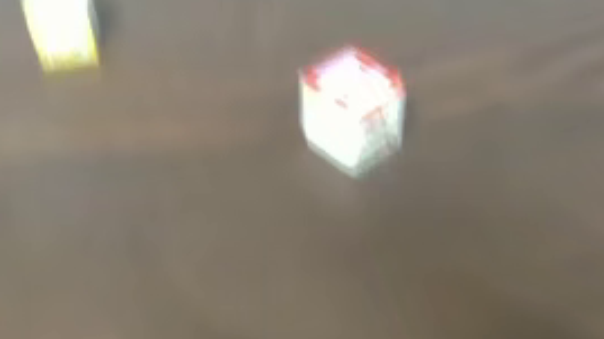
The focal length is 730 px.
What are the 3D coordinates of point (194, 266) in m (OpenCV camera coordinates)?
(-0.041, 0.037, 0.272)

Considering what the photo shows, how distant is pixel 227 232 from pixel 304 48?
0.388 feet

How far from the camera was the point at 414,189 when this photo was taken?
0.297m

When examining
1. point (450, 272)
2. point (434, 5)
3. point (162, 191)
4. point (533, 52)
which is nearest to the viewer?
point (450, 272)

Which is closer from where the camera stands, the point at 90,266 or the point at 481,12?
the point at 90,266

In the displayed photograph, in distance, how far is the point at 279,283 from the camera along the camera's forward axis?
266 millimetres

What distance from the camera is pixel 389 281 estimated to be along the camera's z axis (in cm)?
26.6

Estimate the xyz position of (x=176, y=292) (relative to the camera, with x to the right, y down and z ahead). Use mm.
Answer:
(-47, 46, 264)

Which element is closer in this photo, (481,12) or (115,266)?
(115,266)

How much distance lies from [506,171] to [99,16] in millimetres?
225

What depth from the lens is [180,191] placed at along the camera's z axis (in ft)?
0.977

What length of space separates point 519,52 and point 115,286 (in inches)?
8.46

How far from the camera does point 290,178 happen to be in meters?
0.302

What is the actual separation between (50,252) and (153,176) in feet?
0.178

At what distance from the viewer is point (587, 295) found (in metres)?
0.262

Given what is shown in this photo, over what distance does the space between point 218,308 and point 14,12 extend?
23.2cm

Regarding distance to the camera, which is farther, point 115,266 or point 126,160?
point 126,160

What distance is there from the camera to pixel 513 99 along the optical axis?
332 millimetres

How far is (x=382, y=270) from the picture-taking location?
10.62 inches

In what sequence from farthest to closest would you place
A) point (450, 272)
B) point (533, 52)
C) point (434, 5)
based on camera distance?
point (434, 5), point (533, 52), point (450, 272)

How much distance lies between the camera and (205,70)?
13.89 inches

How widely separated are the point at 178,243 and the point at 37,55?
0.497 feet

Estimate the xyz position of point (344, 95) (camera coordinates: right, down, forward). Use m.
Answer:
(0.016, -0.029, 0.291)
